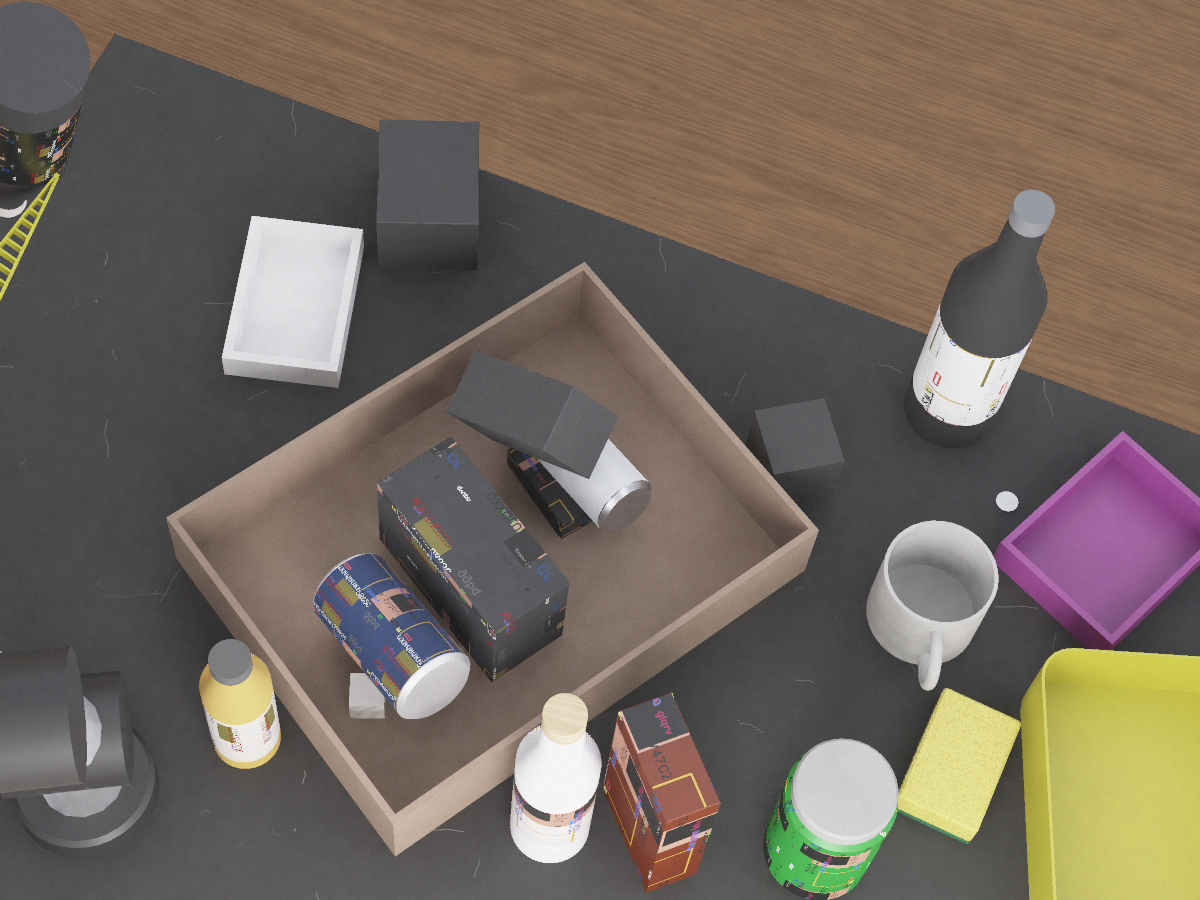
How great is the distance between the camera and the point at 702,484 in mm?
1787

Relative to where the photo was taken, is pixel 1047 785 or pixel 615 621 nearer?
pixel 1047 785

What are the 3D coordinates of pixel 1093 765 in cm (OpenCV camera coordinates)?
(38.2, 24.4, 169.5)

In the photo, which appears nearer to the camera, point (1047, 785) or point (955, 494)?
point (1047, 785)

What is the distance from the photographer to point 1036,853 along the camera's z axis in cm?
163.3

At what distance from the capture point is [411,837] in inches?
63.69

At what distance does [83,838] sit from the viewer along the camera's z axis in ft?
5.197

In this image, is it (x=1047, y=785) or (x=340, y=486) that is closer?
(x=1047, y=785)

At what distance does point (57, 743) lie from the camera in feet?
4.024

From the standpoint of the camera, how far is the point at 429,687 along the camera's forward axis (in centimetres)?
161.0

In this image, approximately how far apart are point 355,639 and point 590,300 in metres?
0.367

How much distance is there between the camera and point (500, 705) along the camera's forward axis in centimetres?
168.6

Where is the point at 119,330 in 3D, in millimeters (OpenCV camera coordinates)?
(-400, -99, 1822)

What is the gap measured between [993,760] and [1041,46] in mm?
1719

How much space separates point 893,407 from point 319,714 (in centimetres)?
55.9

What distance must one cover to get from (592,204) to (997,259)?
1.388 metres

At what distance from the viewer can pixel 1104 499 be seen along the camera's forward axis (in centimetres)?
180.4
